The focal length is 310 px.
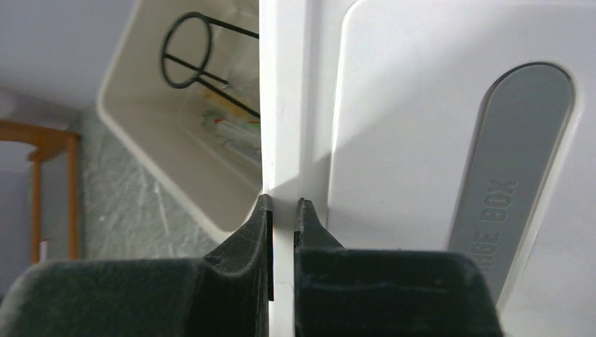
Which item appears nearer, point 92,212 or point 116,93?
point 116,93

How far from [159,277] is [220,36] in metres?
0.45

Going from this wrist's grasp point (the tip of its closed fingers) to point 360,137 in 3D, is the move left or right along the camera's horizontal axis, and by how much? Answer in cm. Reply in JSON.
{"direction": "right", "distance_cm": 3.2}

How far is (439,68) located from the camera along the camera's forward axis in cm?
12.5

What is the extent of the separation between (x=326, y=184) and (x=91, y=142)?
695mm

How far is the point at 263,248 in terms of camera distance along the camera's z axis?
0.09 m

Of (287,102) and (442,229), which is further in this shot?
(442,229)

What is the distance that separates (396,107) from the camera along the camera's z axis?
0.13 meters

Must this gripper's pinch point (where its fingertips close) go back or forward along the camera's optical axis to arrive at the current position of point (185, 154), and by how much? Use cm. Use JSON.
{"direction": "forward", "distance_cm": 20.0}

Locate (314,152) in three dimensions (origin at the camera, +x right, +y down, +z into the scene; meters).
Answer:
(0.005, -0.007, 0.139)

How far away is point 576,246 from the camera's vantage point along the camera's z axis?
0.472 feet

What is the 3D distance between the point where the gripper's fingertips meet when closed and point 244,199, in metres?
0.17

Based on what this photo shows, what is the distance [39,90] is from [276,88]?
2.336 feet

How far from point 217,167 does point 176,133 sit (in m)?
0.09

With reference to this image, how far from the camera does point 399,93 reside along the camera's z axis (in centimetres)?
13.0

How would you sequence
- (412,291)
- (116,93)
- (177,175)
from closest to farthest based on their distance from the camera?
(412,291), (177,175), (116,93)

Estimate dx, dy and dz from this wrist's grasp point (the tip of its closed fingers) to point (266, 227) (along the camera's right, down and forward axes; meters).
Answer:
(-0.007, 0.002, -0.045)

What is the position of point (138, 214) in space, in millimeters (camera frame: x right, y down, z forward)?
(-295, 85, 541)

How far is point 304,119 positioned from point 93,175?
671 millimetres

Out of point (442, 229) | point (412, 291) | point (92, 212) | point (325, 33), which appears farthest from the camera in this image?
point (92, 212)

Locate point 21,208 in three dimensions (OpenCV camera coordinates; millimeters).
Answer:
(-698, 102, 746)

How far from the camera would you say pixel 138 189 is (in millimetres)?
547

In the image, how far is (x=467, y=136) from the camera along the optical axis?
133 millimetres

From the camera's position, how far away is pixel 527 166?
0.442ft

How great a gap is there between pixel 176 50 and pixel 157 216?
275 mm

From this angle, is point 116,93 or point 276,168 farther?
point 116,93

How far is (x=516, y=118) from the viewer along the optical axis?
0.13m
